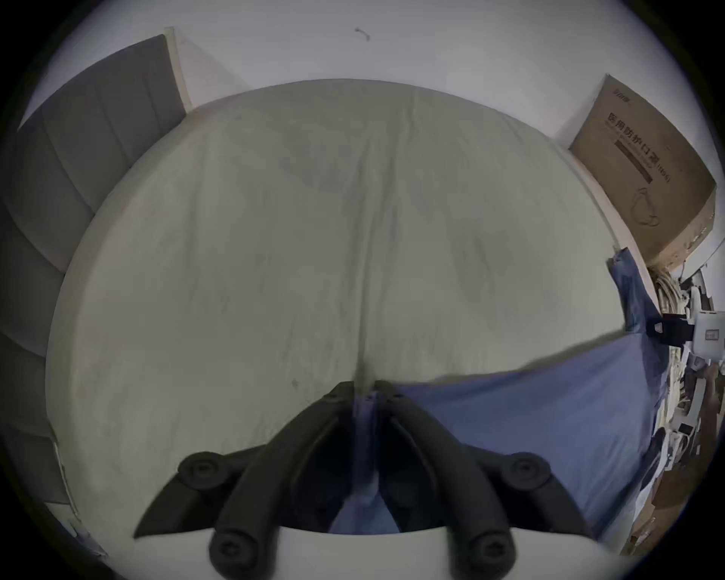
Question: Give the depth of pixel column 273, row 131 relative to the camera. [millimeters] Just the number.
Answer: 231

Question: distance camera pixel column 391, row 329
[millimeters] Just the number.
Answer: 125

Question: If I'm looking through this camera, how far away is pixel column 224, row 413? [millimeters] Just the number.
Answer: 95

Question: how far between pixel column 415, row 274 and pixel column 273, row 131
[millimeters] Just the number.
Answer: 283

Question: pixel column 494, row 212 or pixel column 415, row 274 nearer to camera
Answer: pixel column 415, row 274

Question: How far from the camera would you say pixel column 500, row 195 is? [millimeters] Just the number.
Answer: 196

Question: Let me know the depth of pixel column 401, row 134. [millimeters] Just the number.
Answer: 236

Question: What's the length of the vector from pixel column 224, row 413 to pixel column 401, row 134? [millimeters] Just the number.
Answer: 342

